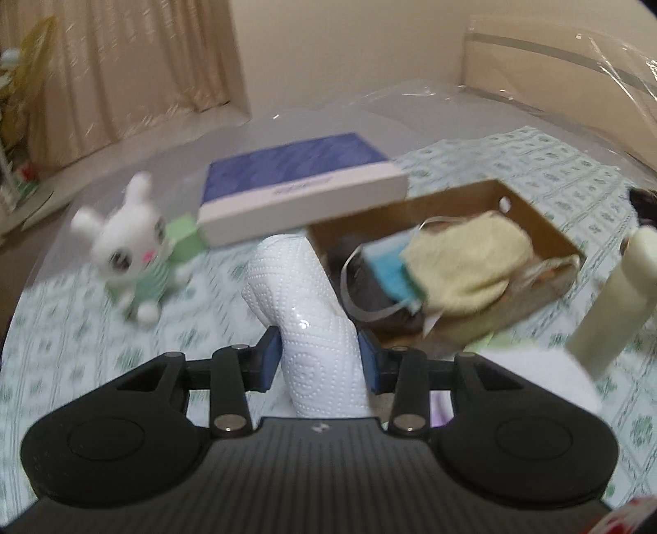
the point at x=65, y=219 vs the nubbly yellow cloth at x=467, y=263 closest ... The nubbly yellow cloth at x=467, y=263.
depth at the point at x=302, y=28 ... 987 mm.
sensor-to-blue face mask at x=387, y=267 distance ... 337 mm.
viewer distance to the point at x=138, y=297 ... 371 mm.
